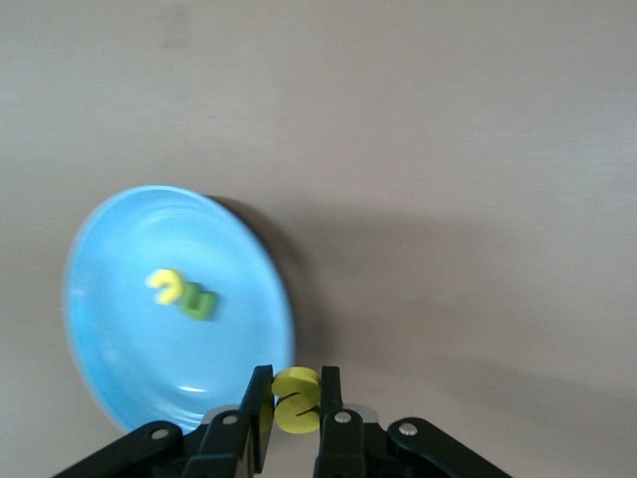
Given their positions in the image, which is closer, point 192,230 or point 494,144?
point 494,144

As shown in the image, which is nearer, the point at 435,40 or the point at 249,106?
the point at 435,40

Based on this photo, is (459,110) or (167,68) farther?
(167,68)

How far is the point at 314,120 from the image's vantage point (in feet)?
0.79

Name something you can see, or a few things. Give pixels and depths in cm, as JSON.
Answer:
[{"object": "blue plate", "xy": [119, 349], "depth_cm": 31.3}]

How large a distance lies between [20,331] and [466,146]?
1.414 ft

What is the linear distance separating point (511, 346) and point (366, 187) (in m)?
0.12

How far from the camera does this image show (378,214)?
0.766 feet

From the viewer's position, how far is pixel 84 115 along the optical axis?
1.019 feet

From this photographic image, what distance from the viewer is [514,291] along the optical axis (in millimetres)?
211

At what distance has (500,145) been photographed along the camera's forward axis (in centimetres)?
20.5

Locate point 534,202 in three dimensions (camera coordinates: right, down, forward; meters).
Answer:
(0.113, -0.021, 0.203)

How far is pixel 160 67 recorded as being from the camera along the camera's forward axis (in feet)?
0.91

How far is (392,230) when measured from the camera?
23.1 centimetres

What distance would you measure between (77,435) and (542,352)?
404 mm

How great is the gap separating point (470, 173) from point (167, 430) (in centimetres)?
18.7

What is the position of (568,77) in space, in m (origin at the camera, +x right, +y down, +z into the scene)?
(0.123, -0.083, 0.190)

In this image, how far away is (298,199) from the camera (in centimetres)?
25.1
